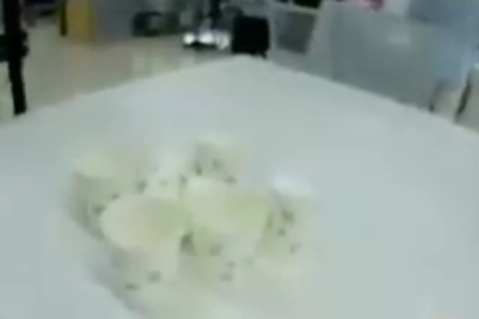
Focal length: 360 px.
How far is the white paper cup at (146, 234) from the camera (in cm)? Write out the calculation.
True size ~ 8.4 cm
Opposite edges: (136, 194), (159, 287)
Size in the image = sqrt((159 - 136)**2 + (287 - 194)**2) = 96 px
Distance from the camera = focal length * true size / size in the image = 360 * 8.4 / 96 = 31.5 cm
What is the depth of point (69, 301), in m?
0.31
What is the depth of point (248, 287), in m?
0.34
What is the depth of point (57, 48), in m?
4.63
